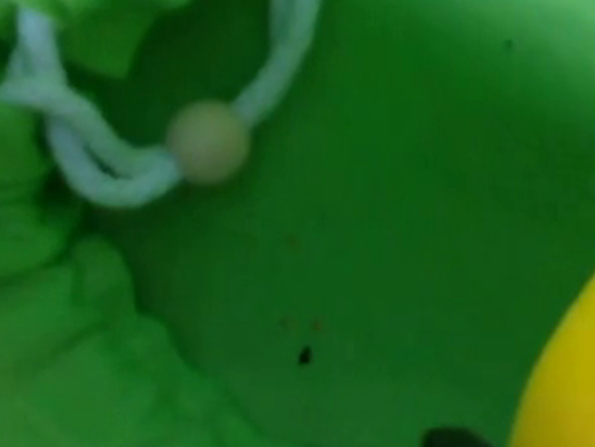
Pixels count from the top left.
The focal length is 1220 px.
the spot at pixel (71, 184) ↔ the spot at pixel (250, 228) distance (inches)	1.4
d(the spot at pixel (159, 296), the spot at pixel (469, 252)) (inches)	2.2
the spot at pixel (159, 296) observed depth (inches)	8.8
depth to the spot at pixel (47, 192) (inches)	8.1
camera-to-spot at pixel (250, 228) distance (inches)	8.7
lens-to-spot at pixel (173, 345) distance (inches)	8.7
